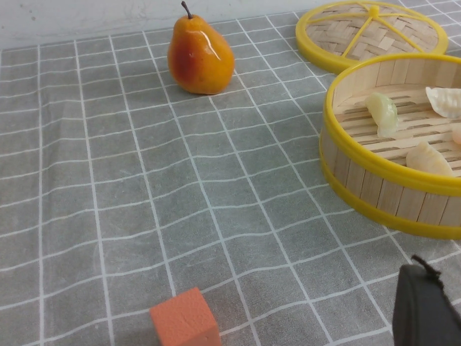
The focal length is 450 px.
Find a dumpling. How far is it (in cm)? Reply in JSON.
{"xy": [453, 101], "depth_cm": 47.6}
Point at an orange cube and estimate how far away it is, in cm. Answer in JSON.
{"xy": [185, 324], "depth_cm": 29.2}
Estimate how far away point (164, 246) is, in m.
0.382
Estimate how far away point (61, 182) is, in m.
0.433
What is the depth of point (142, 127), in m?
0.504
